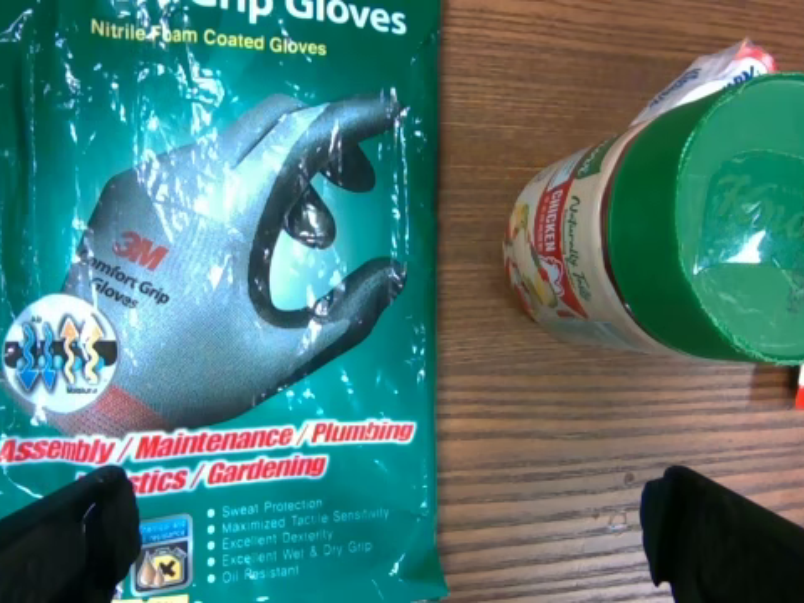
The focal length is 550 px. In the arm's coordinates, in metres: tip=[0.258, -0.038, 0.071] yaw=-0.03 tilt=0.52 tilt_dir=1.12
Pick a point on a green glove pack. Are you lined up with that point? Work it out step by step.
Green glove pack: at (208, 128)
Where the gripper would land: (341, 417)
Error right in the picture: about -0.040 m
Error up in the picture: about 0.085 m
Picture right, in the arm's axes = (cos(yaw), sin(yaw)) = (cos(-0.03), sin(-0.03)) = (1.000, -0.030)
Picture up, in the arm's axes = (-sin(yaw), cos(yaw)) = (0.030, 1.000)
Move = error right * picture right + error up * picture up = -0.040 * (1.000, -0.030) + 0.085 * (0.030, 1.000) = (-0.037, 0.086) m
Target = tip + move = (0.258, -0.038) + (-0.037, 0.086) = (0.221, 0.048) m
Distance to move = sqrt((-0.037)^2 + 0.086^2) = 0.094 m
Lined up (within 0.02 m)? 0.094 >= 0.02, so no
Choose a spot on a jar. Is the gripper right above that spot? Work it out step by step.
Jar: at (707, 235)
Where the gripper would land: (341, 417)
Error right in the picture: about 0.071 m
Error up in the picture: about 0.049 m
Picture right, in the arm's axes = (cos(yaw), sin(yaw)) = (cos(-0.03), sin(-0.03)) = (1.000, -0.030)
Picture up, in the arm's axes = (-sin(yaw), cos(yaw)) = (0.030, 1.000)
Move = error right * picture right + error up * picture up = 0.071 * (1.000, -0.030) + 0.049 * (0.030, 1.000) = (0.072, 0.047) m
Target = tip + move = (0.258, -0.038) + (0.072, 0.047) = (0.330, 0.009) m
Distance to move = sqrt(0.072^2 + 0.047^2) = 0.086 m
Lined up (within 0.02 m)? 0.086 >= 0.02, so no
